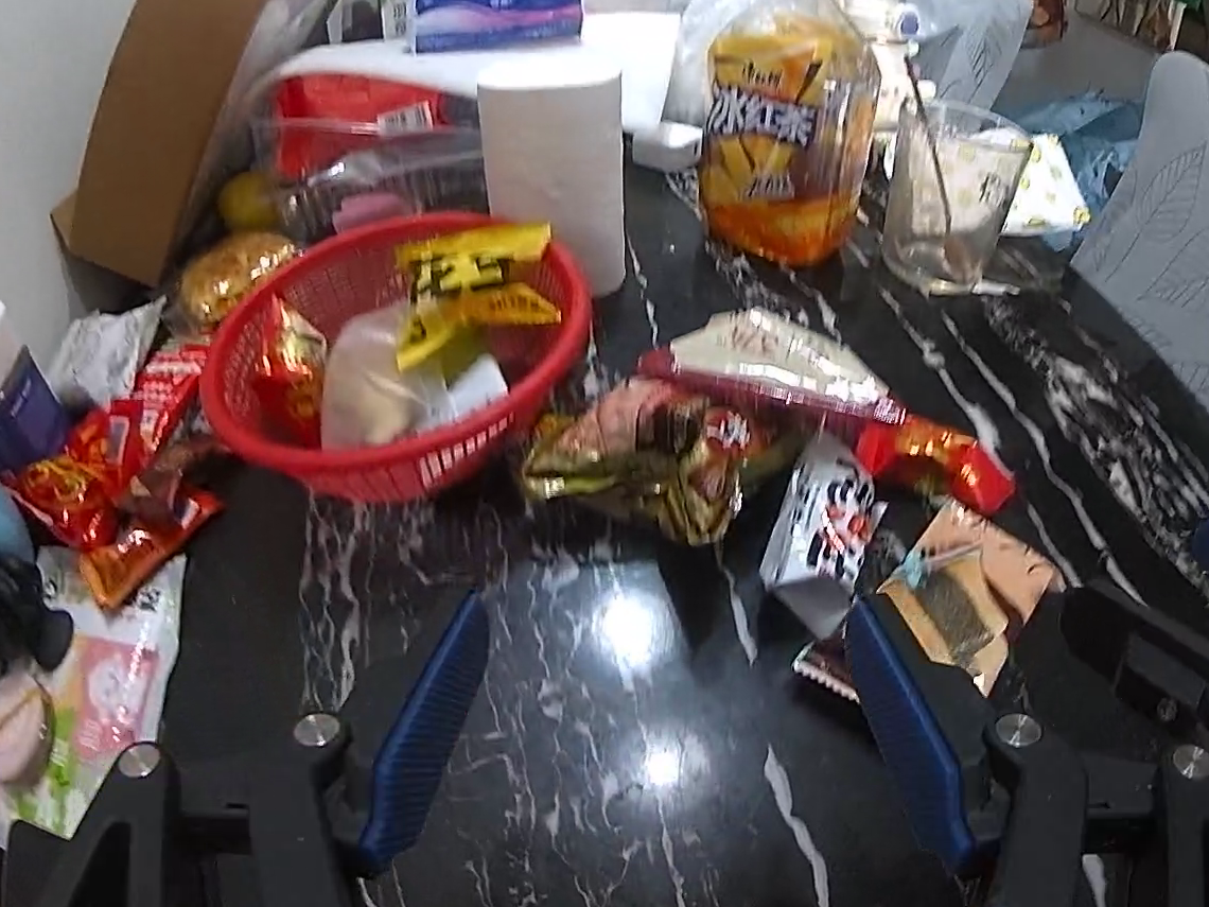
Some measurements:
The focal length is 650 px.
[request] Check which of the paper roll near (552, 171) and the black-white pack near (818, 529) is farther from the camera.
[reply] The paper roll is deeper.
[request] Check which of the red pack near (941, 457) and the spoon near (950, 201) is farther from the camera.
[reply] The spoon is deeper.
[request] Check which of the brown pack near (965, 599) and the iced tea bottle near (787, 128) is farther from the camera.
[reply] The iced tea bottle is deeper.
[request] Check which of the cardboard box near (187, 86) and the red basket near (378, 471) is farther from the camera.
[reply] The cardboard box is deeper.
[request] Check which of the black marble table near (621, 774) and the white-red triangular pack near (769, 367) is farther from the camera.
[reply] The white-red triangular pack is deeper.
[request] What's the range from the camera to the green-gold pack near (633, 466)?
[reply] Somewhere near 234 millimetres.
